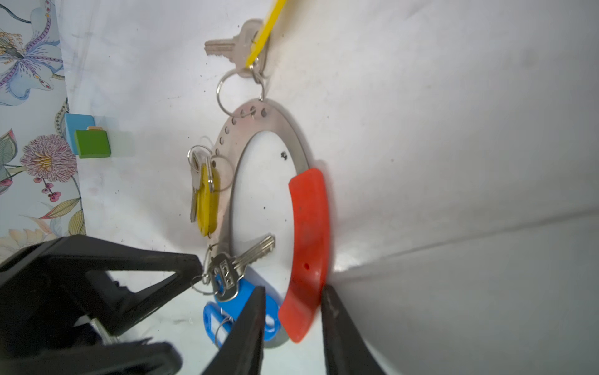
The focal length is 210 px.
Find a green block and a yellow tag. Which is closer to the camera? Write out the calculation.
Green block: pixel (90, 139), depth ≈ 26.4 cm
Yellow tag: pixel (271, 18), depth ≈ 9.2 cm
Comparison: 9.2 < 26.4
Closer: yellow tag
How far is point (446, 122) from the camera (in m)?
0.064
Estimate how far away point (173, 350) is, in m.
0.085
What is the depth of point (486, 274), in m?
0.063
